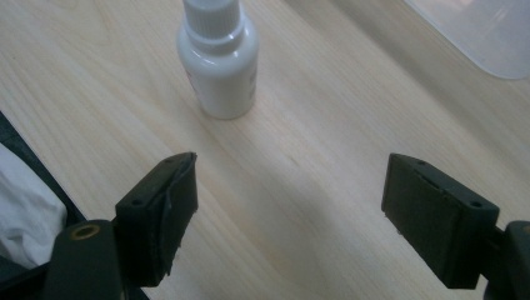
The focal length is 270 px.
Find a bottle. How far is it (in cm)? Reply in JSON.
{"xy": [219, 61], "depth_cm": 9.4}
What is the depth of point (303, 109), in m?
0.149
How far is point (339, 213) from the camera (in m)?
0.139
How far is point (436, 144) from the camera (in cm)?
14.9
